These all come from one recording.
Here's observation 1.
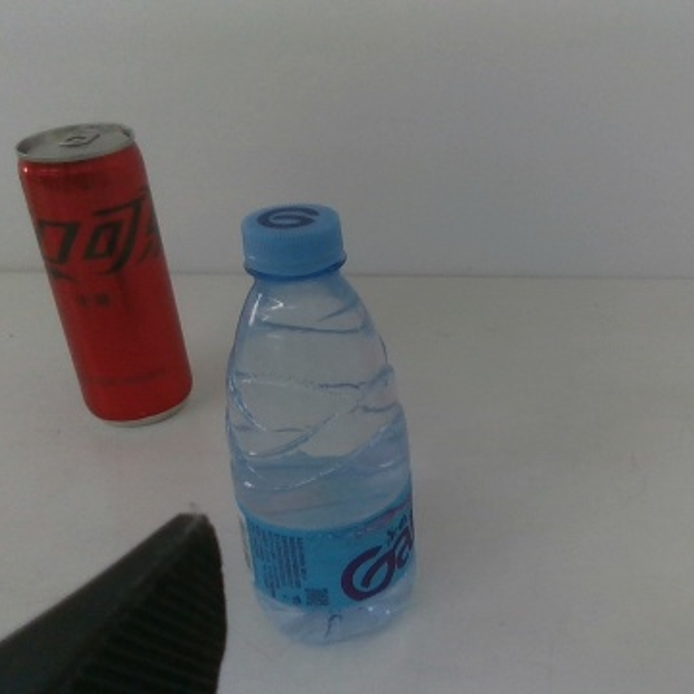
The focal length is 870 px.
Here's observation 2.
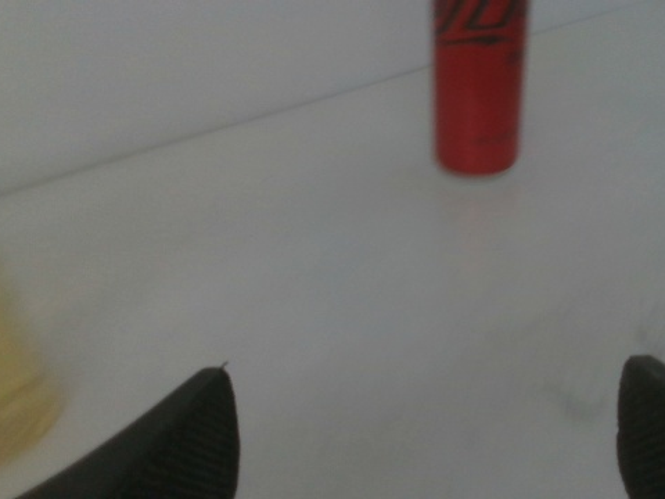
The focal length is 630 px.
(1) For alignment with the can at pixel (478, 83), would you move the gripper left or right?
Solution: right
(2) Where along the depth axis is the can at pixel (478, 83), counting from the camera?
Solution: 36.2 cm
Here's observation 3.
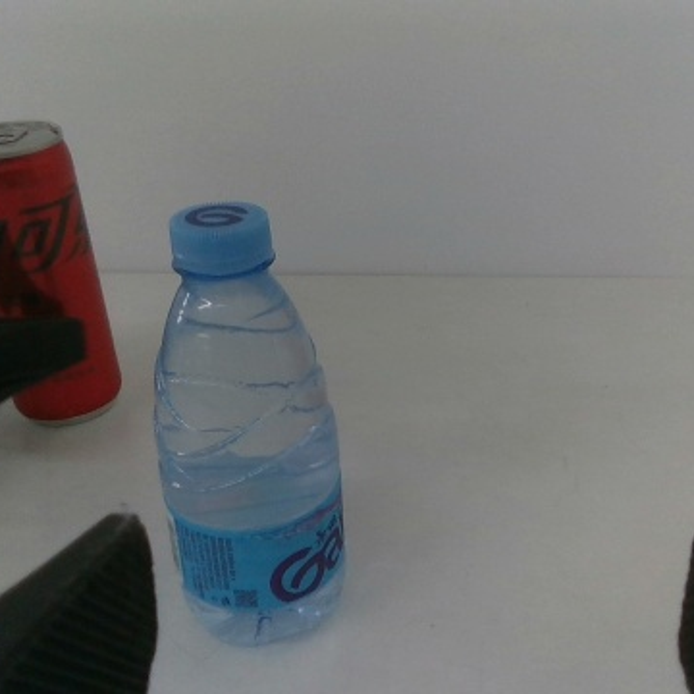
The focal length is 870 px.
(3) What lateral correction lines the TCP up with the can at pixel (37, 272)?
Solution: left: 17.2 cm
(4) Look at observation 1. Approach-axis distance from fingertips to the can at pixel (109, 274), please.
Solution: 31.5 cm
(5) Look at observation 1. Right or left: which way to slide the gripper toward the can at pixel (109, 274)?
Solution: left
